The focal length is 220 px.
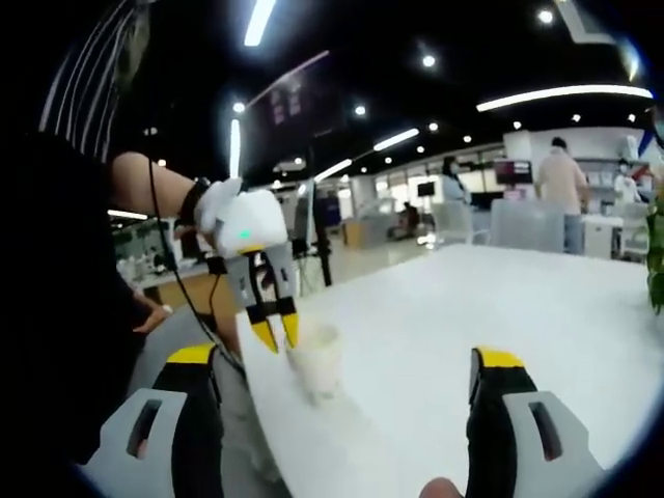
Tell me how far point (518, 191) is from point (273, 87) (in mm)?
3048

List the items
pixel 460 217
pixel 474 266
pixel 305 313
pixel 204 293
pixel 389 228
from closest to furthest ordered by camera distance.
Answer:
1. pixel 305 313
2. pixel 474 266
3. pixel 204 293
4. pixel 460 217
5. pixel 389 228

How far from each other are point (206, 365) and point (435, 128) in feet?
15.782

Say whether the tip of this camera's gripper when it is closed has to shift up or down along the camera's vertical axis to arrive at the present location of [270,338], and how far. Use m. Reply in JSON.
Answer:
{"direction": "down", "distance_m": 0.050}

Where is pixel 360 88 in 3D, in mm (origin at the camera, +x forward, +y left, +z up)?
(2658, -263, 2486)

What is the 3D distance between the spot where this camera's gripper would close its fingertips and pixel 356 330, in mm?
369

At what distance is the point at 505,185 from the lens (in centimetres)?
227.4

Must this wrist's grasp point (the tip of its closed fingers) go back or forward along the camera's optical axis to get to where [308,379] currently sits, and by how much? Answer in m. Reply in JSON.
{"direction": "forward", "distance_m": 0.110}

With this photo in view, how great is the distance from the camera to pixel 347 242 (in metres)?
6.059

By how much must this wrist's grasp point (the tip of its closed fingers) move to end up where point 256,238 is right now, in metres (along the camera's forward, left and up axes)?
(0.057, 0.088, 0.068)

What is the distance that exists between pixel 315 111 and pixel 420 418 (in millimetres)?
821

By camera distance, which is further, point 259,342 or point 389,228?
point 389,228

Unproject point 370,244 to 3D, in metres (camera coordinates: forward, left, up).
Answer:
(5.656, -0.717, 0.211)

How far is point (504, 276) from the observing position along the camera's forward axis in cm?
59.9

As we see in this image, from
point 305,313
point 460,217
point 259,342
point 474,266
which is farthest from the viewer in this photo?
point 460,217

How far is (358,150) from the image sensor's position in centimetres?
533.2

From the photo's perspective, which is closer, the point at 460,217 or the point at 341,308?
the point at 341,308

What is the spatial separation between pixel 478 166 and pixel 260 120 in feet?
19.222

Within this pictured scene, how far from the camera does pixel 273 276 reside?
253mm

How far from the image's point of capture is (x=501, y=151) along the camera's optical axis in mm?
4037

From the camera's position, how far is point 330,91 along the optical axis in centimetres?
56.8

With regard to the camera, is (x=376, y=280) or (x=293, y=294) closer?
(x=293, y=294)

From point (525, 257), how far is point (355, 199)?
577.9 cm

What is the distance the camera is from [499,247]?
0.964 metres

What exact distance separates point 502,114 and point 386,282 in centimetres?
504.5

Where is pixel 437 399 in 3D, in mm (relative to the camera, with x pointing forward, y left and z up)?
(236, -131, -206)

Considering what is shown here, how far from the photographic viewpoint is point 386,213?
5.848 m
